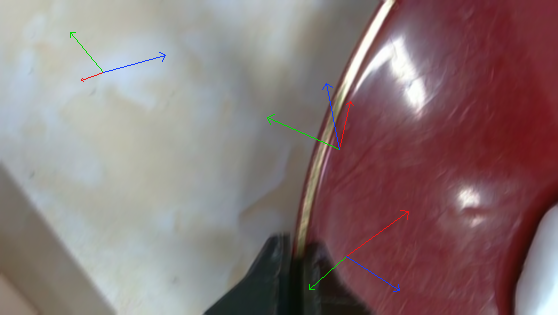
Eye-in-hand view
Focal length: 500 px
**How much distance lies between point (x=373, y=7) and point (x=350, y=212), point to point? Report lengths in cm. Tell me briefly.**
Roughly 6.1 cm.

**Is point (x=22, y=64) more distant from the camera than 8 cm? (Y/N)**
Y

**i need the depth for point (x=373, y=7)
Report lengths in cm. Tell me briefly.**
Somewhere near 14.5 cm.

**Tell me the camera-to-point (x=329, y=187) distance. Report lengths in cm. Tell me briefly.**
14.6 cm.

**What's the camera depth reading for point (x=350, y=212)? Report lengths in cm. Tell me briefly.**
Close to 14.8 cm.

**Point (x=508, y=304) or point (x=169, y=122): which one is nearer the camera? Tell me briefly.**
Point (x=169, y=122) is closer.

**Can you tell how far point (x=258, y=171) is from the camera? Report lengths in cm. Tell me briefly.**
Around 14.8 cm.

